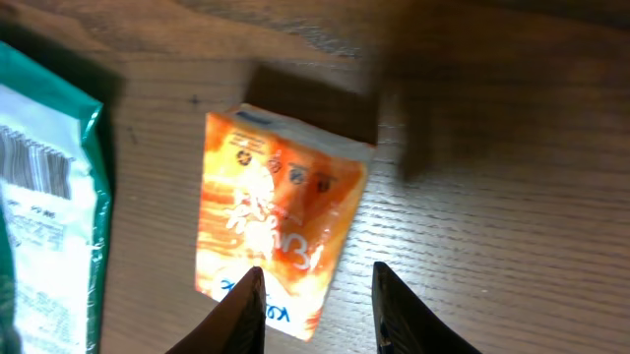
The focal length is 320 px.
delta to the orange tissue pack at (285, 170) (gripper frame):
0.7 cm to the left; 3.4 cm up; 1.2 cm forward.
